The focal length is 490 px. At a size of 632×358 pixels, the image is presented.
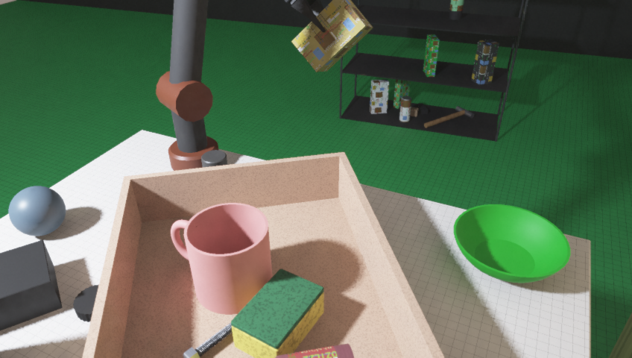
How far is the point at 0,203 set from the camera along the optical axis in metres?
2.027

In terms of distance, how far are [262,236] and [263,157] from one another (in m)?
1.813

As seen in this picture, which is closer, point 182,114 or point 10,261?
point 10,261

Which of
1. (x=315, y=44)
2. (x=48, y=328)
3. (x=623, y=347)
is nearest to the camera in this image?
(x=48, y=328)

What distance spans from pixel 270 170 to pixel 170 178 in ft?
0.441

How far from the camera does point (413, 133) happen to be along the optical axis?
8.221ft

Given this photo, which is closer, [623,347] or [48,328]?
[48,328]

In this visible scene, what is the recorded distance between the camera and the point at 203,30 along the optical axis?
2.292 ft

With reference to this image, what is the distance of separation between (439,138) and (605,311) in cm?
115.0

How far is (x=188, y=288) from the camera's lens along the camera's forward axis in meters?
0.578

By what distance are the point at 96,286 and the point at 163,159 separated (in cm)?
30.1

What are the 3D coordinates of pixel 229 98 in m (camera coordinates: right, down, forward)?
(-0.509, -0.469, 2.872)

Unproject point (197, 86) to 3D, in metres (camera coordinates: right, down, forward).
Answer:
(-0.173, -0.135, 0.717)

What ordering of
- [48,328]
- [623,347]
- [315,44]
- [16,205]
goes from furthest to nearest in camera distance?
[315,44]
[623,347]
[16,205]
[48,328]

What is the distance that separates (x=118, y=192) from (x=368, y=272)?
0.406 m

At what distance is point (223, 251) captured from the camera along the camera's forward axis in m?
0.605

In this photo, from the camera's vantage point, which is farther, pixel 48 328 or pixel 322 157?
pixel 322 157

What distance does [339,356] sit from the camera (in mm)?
445

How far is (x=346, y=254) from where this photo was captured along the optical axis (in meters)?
0.624

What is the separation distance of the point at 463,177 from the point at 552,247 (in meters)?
1.600

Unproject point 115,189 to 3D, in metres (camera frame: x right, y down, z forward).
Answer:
(-0.308, 0.017, 0.754)

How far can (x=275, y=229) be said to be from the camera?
66.7 centimetres

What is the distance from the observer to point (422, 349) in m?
0.438
